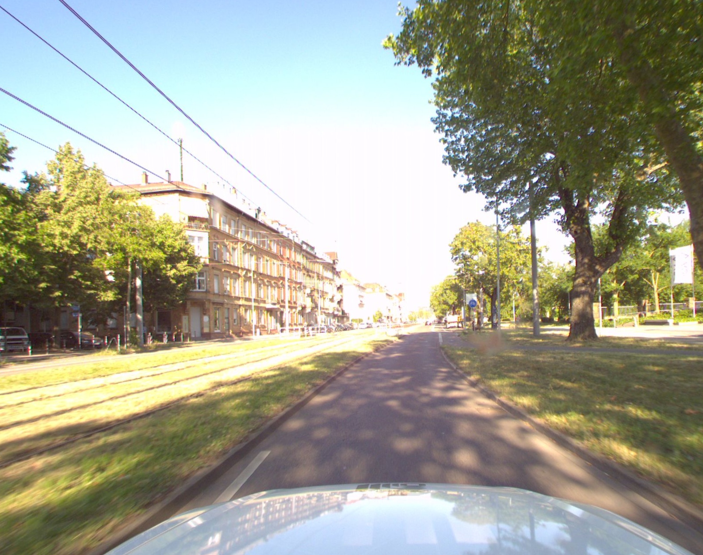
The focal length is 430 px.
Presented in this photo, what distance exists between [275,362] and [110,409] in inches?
314

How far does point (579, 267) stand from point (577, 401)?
14.0 metres

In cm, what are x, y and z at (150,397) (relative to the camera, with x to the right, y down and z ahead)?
(-369, 221, 806)

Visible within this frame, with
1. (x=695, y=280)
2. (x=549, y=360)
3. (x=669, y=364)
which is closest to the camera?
(x=669, y=364)

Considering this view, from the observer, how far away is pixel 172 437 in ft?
16.5

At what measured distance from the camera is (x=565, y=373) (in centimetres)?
1004

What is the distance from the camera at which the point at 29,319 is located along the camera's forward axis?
166ft

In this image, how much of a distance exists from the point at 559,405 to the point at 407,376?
5.82 m

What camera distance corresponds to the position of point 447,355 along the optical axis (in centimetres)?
1710

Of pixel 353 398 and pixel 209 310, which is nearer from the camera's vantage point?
pixel 353 398

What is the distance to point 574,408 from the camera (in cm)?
631

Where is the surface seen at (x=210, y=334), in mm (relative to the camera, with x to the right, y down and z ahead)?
(-15386, 6380, 48190)

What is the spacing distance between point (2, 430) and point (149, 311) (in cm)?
4185

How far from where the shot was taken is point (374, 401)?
27.5ft

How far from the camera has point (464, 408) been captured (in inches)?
289

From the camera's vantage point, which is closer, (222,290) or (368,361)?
(368,361)

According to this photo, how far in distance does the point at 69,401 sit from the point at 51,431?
9.23ft

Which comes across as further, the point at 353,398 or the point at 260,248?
the point at 260,248

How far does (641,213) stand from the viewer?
18.4 meters

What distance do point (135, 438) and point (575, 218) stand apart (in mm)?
18950

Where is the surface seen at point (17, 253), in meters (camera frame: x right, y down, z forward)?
(-14.62, -0.93, 20.41)

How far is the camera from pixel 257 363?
14335 mm

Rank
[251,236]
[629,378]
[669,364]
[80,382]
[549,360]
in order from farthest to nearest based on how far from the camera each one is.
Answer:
1. [251,236]
2. [549,360]
3. [80,382]
4. [669,364]
5. [629,378]
